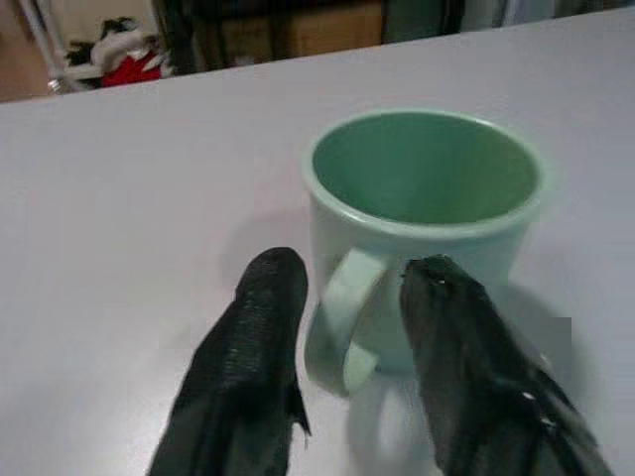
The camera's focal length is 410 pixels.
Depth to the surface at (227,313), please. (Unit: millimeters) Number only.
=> 72
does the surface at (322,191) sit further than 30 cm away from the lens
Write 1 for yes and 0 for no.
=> 0
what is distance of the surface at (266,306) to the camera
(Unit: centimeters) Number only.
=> 7.1
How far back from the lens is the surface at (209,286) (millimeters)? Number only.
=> 222
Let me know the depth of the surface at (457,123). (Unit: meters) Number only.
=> 0.171
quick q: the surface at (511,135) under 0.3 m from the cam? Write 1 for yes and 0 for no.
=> 1
